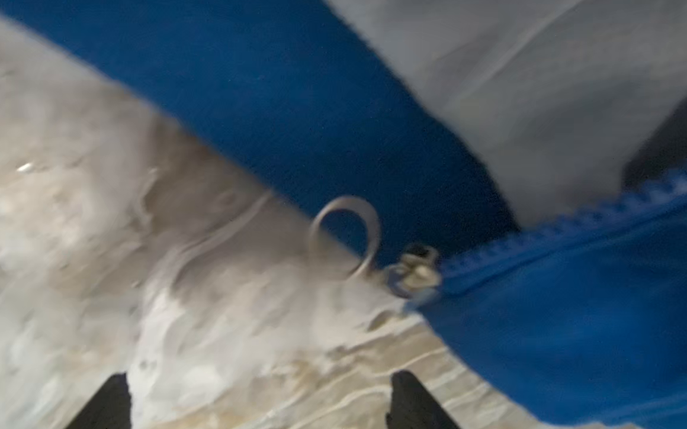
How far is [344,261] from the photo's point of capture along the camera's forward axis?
128 mm

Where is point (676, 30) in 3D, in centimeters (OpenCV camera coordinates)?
(5.4, -2.9, 7.5)

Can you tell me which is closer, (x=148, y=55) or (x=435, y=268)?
(x=148, y=55)

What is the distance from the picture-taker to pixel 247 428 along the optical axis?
14.0cm

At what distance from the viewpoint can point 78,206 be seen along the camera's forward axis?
0.303 feet

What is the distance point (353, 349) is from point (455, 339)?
0.037 metres

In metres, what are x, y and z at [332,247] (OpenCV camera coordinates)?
(-0.004, 0.009, 0.124)

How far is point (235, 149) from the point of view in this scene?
3.93 inches

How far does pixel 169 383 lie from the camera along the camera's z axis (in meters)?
0.122

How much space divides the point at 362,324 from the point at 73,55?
0.113 meters

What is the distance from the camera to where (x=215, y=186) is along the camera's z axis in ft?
0.341

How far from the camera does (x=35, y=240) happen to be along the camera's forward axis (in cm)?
9.2

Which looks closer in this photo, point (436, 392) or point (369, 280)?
point (369, 280)

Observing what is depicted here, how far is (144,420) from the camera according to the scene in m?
0.124

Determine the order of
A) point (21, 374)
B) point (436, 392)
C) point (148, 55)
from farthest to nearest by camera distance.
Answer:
point (436, 392) → point (21, 374) → point (148, 55)

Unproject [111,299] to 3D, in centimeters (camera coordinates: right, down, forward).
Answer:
(-6.6, 2.3, 10.5)

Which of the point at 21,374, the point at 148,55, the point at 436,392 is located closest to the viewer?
the point at 148,55

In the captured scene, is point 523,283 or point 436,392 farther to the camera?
point 436,392

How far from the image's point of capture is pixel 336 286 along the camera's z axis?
0.428 feet

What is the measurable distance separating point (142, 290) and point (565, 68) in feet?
0.366

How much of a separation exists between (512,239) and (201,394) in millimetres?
100

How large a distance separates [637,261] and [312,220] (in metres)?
0.071

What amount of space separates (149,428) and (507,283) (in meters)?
0.113
